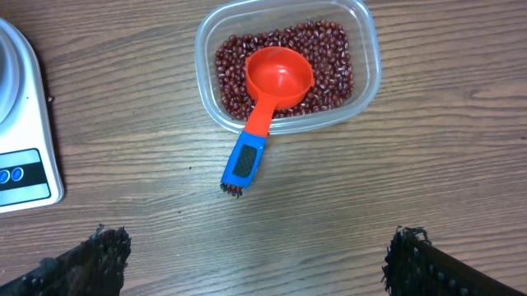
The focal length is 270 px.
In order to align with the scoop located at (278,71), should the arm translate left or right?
right

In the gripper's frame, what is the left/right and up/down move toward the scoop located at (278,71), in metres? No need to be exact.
right: 0.02 / up: 0.03

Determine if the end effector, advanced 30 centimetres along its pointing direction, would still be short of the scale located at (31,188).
nope

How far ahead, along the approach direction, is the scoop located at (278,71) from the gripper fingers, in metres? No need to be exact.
0.21

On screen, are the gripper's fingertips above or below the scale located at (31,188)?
below

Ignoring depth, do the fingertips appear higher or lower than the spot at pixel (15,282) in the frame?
higher

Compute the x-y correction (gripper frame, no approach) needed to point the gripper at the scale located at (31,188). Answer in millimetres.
left: 248 / down: 88

